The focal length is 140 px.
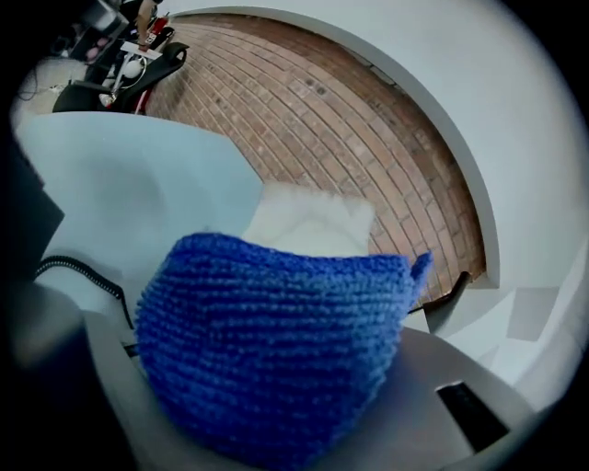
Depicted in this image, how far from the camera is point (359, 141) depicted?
0.423m

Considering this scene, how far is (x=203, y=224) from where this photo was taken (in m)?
0.266

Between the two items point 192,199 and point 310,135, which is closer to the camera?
point 192,199

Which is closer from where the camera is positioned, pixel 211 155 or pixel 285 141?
pixel 211 155

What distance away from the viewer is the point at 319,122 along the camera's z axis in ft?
1.464

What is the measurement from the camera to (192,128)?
384 mm

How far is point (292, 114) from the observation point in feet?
1.530

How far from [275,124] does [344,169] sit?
35.1 cm

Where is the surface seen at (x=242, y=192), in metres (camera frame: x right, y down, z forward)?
(-0.174, -0.136, 0.433)

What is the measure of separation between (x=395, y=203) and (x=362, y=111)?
36.5cm

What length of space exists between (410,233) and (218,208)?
654 mm

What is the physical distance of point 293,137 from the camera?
49.5 centimetres

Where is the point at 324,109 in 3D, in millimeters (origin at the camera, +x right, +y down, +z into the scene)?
(112, -477, 424)

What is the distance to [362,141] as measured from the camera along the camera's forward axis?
420 mm

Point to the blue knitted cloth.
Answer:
(276, 349)

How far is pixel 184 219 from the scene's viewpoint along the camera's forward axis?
23.4cm

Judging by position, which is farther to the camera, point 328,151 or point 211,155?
point 328,151

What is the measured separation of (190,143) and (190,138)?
0.037 meters
